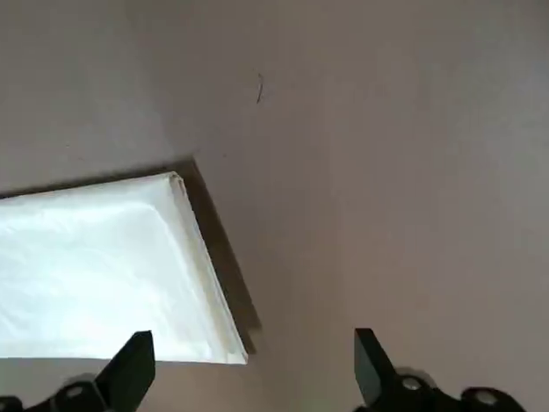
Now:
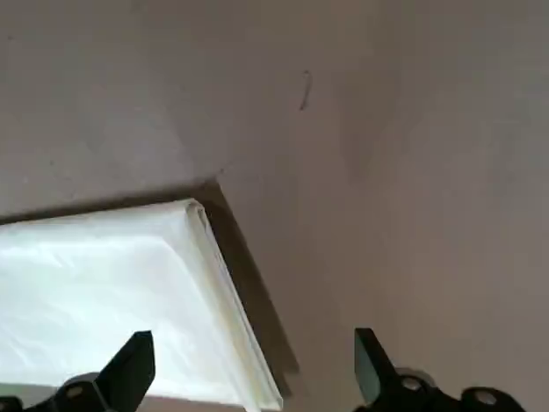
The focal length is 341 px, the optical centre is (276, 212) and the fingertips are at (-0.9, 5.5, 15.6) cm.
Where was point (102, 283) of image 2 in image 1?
[94, 249]
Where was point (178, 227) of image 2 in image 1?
[162, 195]
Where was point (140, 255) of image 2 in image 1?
[130, 221]
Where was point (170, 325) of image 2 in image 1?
[152, 286]
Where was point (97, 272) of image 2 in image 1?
[92, 239]
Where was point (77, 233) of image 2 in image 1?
[77, 202]
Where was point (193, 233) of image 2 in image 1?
[174, 199]
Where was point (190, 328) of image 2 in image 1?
[169, 288]
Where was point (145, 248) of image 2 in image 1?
[134, 215]
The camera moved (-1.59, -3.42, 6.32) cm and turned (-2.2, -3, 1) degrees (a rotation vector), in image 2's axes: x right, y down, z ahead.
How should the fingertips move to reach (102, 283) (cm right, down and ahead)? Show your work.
Match in image 1: (94, 249)
Lens distortion: small
Corrected for the turn = (94, 249) rotated by (2.2, 3, -1) degrees = (117, 238)
Disparity in y = 238 - 283 = -45 px
Pixels from centre = 238 - 212 = 26 px
Depth = (focal length × move down - pixels from centre × move ahead) / disparity = (341 × (-3.42) - 26 × 6.32) / (-45) = (-1166.22 - 164.32) / (-45) = -1330.54 / (-45) = 29.6 cm
Right of the camera = (x - centre x) × depth / focal length = (102 - 276) × 29.6 / 341 = -15.1 cm
Down from the camera = (y - centre y) × depth / focal length = (283 - 212) × 29.6 / 341 = 6.2 cm
Offset = (right, down, depth) - fingertips = (-15.1, 6.2, 29.6) - (-0.9, 5.5, 15.6) = (-14.2, 0.7, 14.0) cm
Is that point where the fingertips would close? no
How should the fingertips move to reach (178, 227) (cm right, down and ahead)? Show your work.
Match in image 1: (162, 195)
Lens distortion: small
Corrected for the turn = (162, 195) rotated by (2.2, 3, -1) degrees = (181, 184)
Disparity in y = 184 - 227 = -43 px
Pixels from centre = 184 - 212 = -28 px
Depth = (focal length × move down - pixels from centre × move ahead) / disparity = (341 × (-3.42) - (-28) × 6.32) / (-43) = (-1166.22 - (-176.96)) / (-43) = -989.26 / (-43) = 23.0 cm
Right of the camera = (x - centre x) × depth / focal length = (178 - 276) × 23.0 / 341 = -6.6 cm
Down from the camera = (y - centre y) × depth / focal length = (227 - 212) × 23.0 / 341 = 1.0 cm
Offset = (right, down, depth) - fingertips = (-6.6, 1.0, 23.0) - (-0.9, 5.5, 15.6) = (-5.7, -4.5, 7.4) cm
Is that point where the fingertips would close? no
